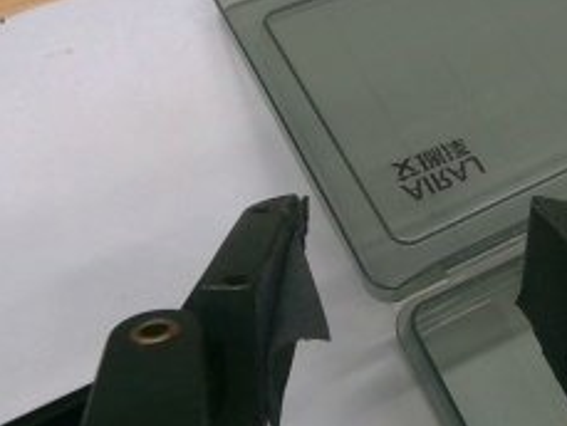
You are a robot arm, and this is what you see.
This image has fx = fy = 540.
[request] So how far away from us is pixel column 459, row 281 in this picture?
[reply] approx. 4.8 inches
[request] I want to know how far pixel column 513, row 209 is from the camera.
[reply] approx. 5.9 inches
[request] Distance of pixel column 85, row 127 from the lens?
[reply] approx. 7.7 inches
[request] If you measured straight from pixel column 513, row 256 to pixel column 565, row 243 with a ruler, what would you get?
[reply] approx. 1.8 inches
